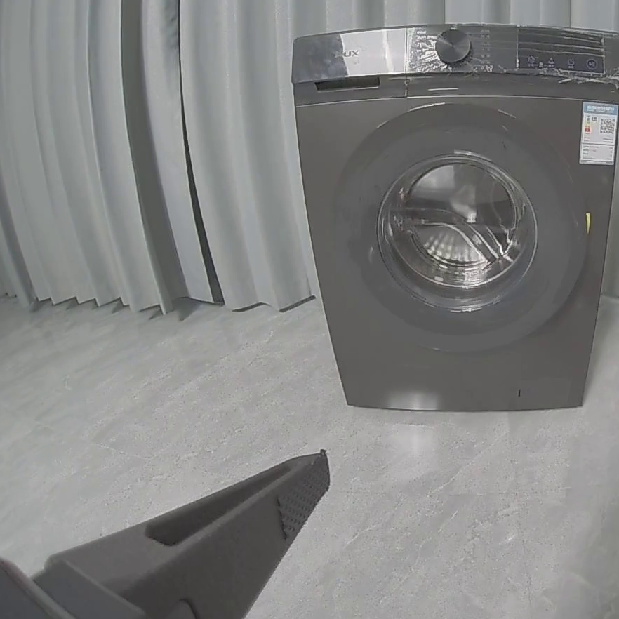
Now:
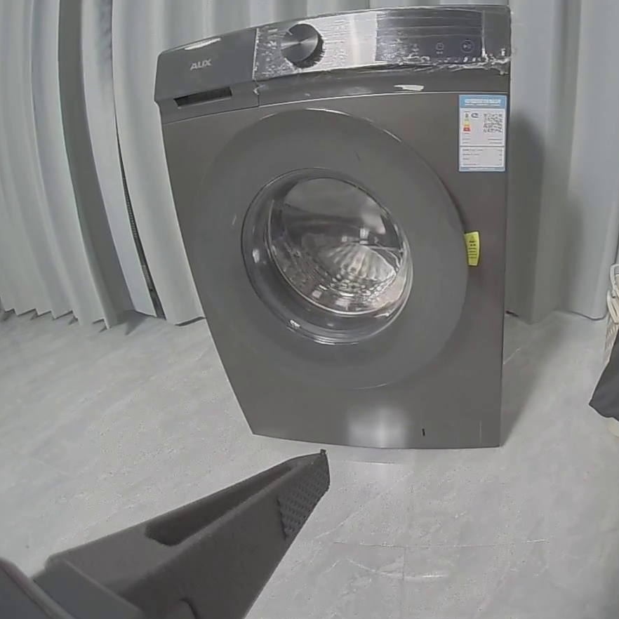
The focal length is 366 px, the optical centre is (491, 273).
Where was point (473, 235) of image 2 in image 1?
[587, 216]
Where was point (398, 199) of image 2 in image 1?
[531, 184]
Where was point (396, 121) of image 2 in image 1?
[531, 120]
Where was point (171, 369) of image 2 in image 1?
[240, 351]
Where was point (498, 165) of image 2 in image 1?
[609, 160]
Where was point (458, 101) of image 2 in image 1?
[582, 107]
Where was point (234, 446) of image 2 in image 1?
[327, 418]
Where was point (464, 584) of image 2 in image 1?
[574, 519]
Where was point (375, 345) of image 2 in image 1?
[495, 311]
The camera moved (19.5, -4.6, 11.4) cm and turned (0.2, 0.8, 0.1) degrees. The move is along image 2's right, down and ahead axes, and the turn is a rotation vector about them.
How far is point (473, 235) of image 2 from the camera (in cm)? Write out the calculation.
In image 1: (587, 216)
Lens distortion: small
Without the rotation = (587, 216) rotated by (-0.2, -0.8, -0.1) degrees = (581, 217)
Parallax in x = 581 - 473 = 108 px
Pixels from centre = 581 - 491 = 90 px
Depth = (focal length · move right - pixels from centre · move ahead) / parallax = (366 · 19.5 - 90 · 11.4) / 108 = (7137 - 1026) / 108 = 6111 / 108 = 56.6 cm
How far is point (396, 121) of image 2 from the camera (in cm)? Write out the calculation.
In image 1: (531, 120)
Lens distortion: too large to triangulate
Depth ≈ 48.5 cm
